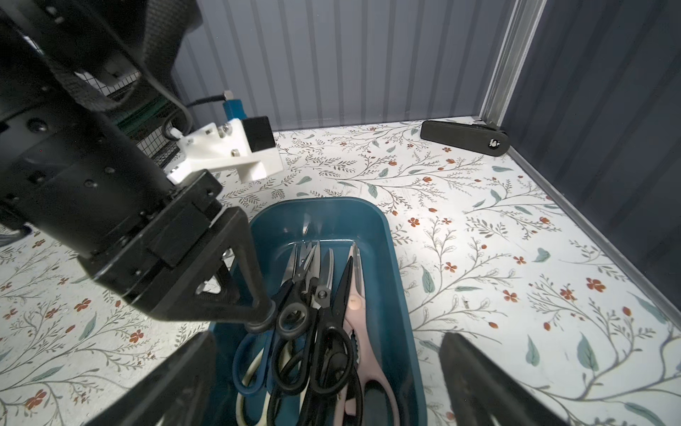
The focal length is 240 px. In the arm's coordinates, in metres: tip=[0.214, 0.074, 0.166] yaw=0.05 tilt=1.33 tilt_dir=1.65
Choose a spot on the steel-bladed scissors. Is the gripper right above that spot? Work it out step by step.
Steel-bladed scissors: pixel (325, 312)
Where the gripper would land: below the picture
Error right in the picture ≈ -0.020 m
Error up in the picture ≈ 0.079 m
Picture right, in the arm's axes = (cos(yaw), sin(yaw)) = (cos(0.05), sin(0.05)) = (0.999, 0.050)
Picture up, in the arm's axes = (-sin(yaw), cos(yaw)) = (-0.050, 0.999)
Move = error right · picture right + error up · picture up = -0.020 · (0.999, 0.050) + 0.079 · (-0.050, 0.999) = (-0.024, 0.078) m
New position = tip + move = (0.214, 0.074) + (-0.024, 0.078) = (0.190, 0.152) m
Length of the move = √((-0.024)² + 0.078²) = 0.082 m
Lined up (within 0.02 m)? 0.082 ≥ 0.02, so no
